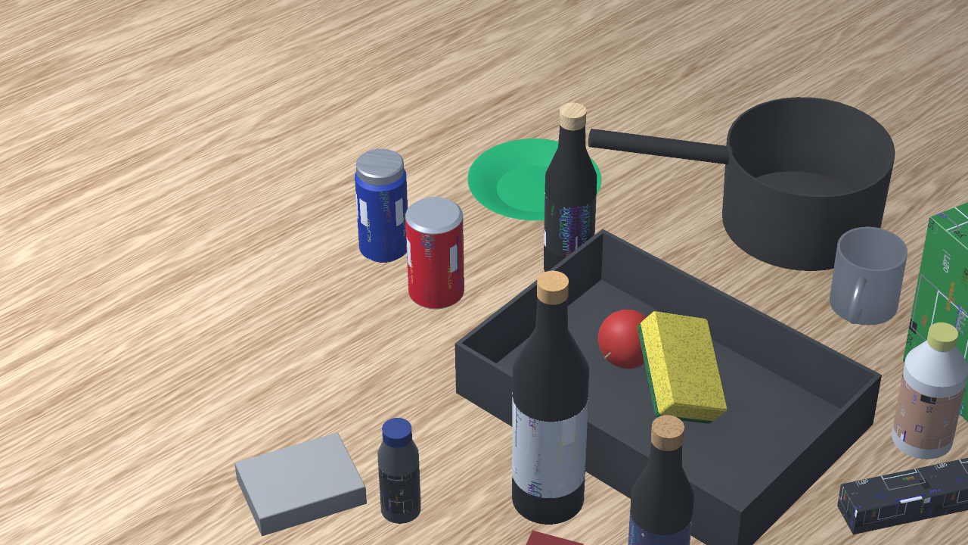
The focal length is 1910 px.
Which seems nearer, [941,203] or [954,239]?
[954,239]

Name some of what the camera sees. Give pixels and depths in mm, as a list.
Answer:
- mug [867,275]: 2169 mm
- pot [790,162]: 2424 mm

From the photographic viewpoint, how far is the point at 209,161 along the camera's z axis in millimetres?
2463

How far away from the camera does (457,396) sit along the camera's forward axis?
83.91 inches

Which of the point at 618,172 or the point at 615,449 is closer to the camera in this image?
the point at 615,449

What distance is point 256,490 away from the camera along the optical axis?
6.522ft

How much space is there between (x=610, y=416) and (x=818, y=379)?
23.3 cm

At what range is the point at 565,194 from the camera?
219.0 centimetres

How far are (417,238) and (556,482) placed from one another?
373 millimetres

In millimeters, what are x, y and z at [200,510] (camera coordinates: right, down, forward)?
(-297, 249, 2004)

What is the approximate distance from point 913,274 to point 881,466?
327mm

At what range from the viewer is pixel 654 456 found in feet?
5.842

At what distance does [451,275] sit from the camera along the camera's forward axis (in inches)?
87.09

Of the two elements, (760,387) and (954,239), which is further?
(760,387)

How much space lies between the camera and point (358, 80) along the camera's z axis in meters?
2.599

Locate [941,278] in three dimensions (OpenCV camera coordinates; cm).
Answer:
(49.1, 0.6, 205.1)

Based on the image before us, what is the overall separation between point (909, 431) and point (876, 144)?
1.448 ft

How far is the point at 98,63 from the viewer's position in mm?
2634
